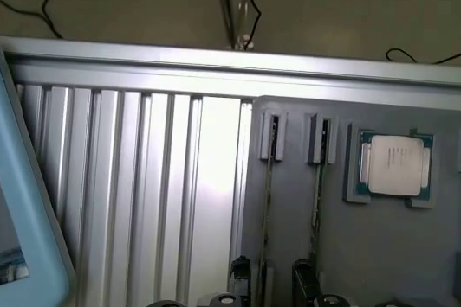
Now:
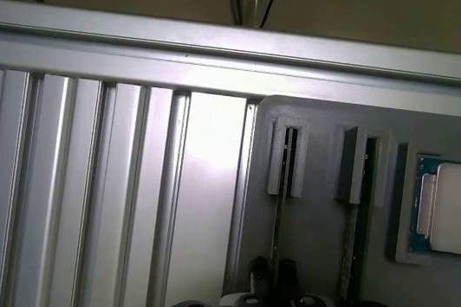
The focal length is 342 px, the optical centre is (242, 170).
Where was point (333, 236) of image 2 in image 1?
[305, 189]
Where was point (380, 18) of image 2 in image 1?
[361, 18]
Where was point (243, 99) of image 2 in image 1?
[239, 99]
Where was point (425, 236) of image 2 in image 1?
[366, 184]
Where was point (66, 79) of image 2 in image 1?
[116, 92]
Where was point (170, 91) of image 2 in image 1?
[188, 96]
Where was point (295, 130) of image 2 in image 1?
[276, 117]
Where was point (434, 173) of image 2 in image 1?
[369, 142]
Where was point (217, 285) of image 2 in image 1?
[228, 228]
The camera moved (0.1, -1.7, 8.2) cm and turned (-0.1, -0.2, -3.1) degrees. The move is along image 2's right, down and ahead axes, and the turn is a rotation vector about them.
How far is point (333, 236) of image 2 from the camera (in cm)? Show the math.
In image 1: (305, 189)
Lens distortion: small
With the camera's turn undone = (305, 189) rotated by (0.1, 0.2, 3.1) degrees = (305, 192)
Shift in y = 192 − 236 = -44 px
Pixels from centre = 192 − 170 = 22 px
Depth = (focal length × move down − pixels from centre × move ahead) ÷ shift = (342 × (-1.7) − 22 × 8.2) ÷ (-44) = (-581.4 − 180.4) ÷ (-44) = -761.8 ÷ (-44) = 17.3 cm
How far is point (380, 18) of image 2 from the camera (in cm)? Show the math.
In image 1: (361, 18)
Lens distortion: small
With the camera's turn undone = (361, 18) rotated by (0.1, 0.2, 3.1) degrees = (371, 24)
Shift in x = 371 − 380 = -9 px, too small to triangulate
Depth by eye ≈ 103.5 cm
